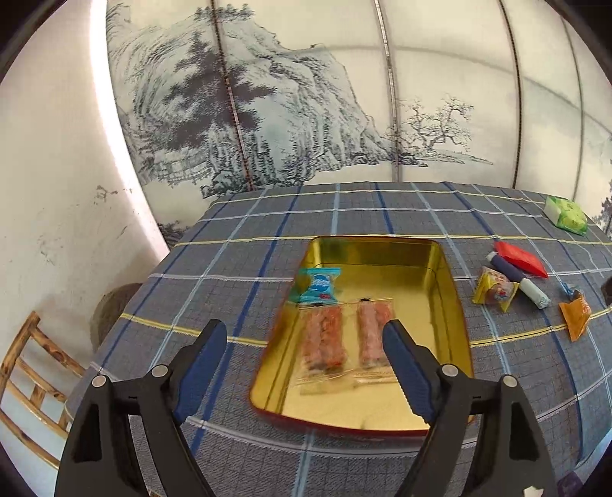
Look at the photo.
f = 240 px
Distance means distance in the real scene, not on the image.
As the crow flies, point <409, 327> to point <326, 126> is 0.62 meters.
As the crow flies, point <263, 209> to point <405, 105> is 0.54 meters.
As the crow flies, point <443, 334> to point <139, 291> is 0.48 meters.
Of point <263, 209> and point <262, 124>, nearest the camera position is point <263, 209>.
Relative to the camera, point <326, 126> sits at a depth of 0.63 meters.
Looking through the camera, point <443, 334> is about 0.22 meters away.
In camera coordinates, point <405, 105> has a depth of 0.56 meters.
